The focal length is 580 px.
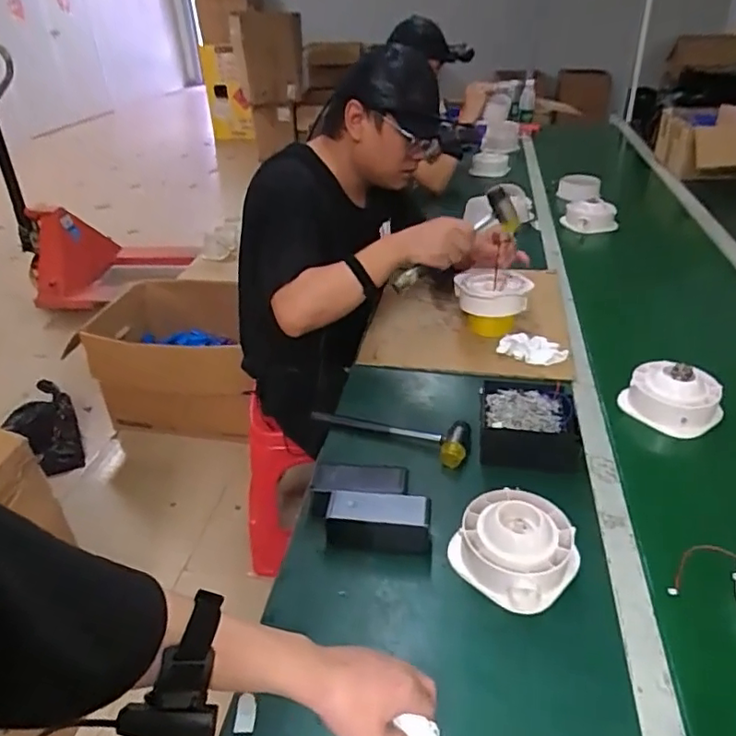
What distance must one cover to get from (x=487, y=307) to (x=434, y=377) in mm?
178

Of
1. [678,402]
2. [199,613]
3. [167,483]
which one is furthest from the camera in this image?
[167,483]

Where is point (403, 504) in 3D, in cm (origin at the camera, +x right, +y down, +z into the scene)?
(4.4, 17.0, 72.1)

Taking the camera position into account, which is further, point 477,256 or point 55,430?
point 55,430

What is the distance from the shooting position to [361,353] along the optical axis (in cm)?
107.2

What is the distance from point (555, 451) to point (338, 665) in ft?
1.530

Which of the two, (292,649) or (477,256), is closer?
(292,649)

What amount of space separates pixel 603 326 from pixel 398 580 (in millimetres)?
1286

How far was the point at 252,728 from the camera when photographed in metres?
0.567

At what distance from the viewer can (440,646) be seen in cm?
63.7

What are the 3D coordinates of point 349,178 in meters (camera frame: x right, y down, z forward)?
(-0.038, -0.376, 1.152)

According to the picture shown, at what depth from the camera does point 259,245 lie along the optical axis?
1.273 metres

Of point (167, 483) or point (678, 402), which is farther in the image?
point (167, 483)

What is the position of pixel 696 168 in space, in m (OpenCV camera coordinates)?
(1.003, -0.609, 1.771)

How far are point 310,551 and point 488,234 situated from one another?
2.117 feet

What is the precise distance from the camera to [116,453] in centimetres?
195.3

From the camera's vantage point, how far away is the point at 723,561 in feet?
2.251

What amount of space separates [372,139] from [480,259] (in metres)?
0.307

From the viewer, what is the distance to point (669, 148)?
1.823 meters

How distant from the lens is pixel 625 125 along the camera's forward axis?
7.903ft

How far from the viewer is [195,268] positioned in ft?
8.850

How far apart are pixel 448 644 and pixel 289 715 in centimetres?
18.4

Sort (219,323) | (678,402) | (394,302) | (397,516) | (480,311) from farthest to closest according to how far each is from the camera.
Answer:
1. (219,323)
2. (394,302)
3. (480,311)
4. (678,402)
5. (397,516)
